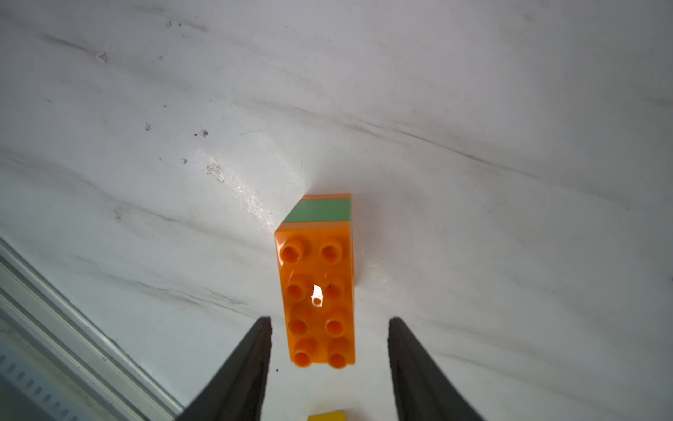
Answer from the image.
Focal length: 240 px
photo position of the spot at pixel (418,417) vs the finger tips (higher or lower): Lower
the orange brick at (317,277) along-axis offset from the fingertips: 0.5 in
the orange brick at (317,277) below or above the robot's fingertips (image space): Above
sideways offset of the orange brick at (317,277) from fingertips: Left: 0.2 in
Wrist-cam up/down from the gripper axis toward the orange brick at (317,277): Up
